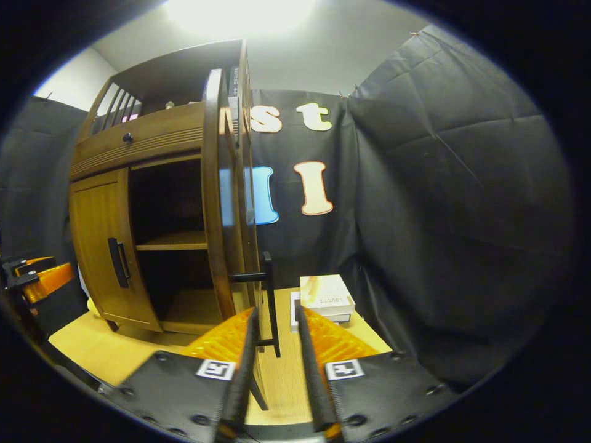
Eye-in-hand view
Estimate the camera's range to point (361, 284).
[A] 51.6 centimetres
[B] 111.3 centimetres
[B]
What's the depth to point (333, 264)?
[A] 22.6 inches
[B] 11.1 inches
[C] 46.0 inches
[C]
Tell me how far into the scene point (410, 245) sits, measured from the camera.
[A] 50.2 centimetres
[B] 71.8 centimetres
[B]
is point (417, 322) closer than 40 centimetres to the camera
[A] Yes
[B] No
[B]
